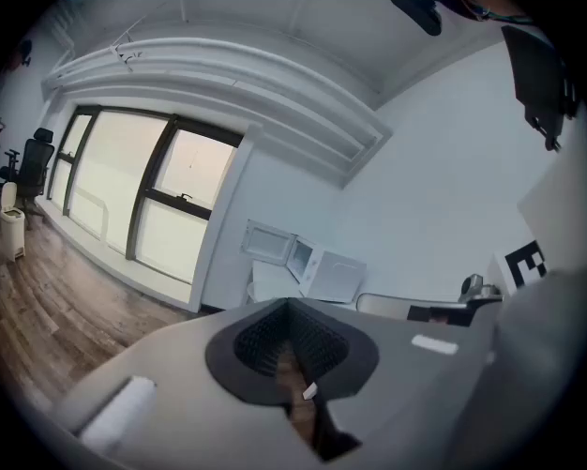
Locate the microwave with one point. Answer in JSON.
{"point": [330, 274]}

